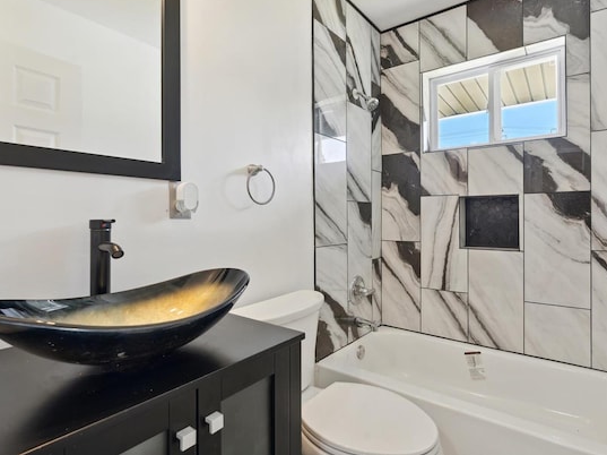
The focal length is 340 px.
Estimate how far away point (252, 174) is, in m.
1.567
